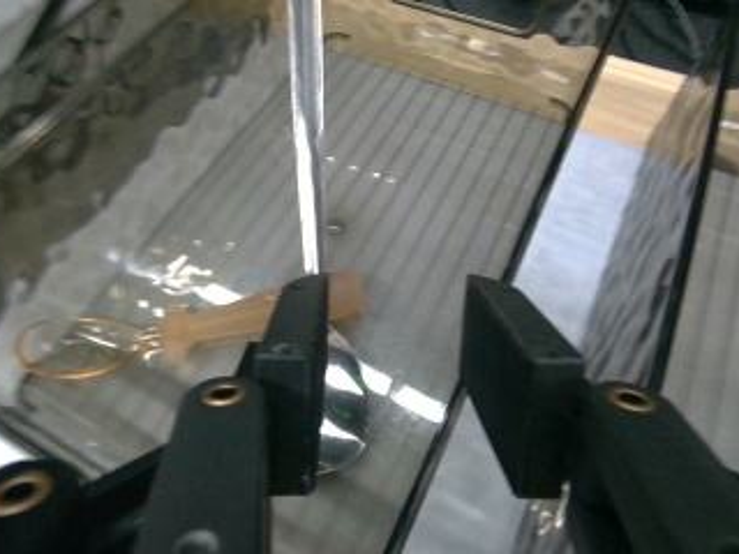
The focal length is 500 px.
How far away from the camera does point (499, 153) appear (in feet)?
0.82

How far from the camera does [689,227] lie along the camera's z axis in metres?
0.14

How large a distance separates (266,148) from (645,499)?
232 millimetres

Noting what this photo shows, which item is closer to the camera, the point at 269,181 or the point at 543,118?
the point at 269,181

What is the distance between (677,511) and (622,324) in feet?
0.38

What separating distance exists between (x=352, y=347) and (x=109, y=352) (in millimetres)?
97

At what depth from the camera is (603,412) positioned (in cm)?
6.7

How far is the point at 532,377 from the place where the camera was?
0.240ft

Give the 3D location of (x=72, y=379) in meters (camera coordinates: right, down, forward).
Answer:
(-0.116, 0.040, 0.189)

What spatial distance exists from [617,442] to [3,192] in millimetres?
180

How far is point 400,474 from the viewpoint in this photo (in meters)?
0.17

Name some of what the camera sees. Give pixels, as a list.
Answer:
- spoon [310, 174]

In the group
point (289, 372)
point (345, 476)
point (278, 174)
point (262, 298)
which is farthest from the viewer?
point (278, 174)

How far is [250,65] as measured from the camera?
0.24m

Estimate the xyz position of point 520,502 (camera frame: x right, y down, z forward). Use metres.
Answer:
(0.051, 0.076, 0.171)

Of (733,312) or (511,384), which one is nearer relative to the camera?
(511,384)

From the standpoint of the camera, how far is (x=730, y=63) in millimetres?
173

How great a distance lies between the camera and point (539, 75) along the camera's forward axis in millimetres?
258
